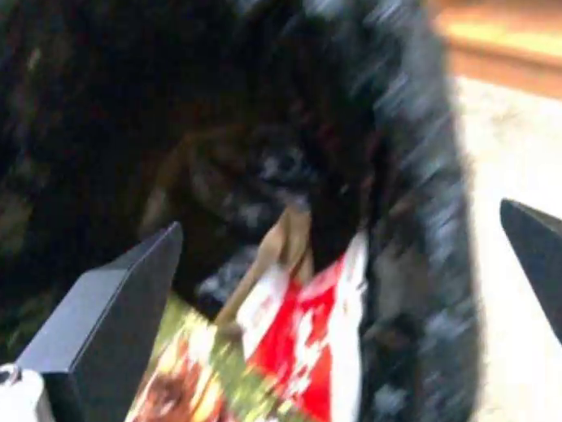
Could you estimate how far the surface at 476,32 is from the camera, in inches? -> about 26.3 inches
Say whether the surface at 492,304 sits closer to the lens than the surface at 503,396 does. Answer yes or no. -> no
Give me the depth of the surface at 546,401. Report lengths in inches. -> about 14.3 inches
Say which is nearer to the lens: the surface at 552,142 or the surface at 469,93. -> the surface at 552,142
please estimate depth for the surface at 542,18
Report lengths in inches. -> about 24.3 inches
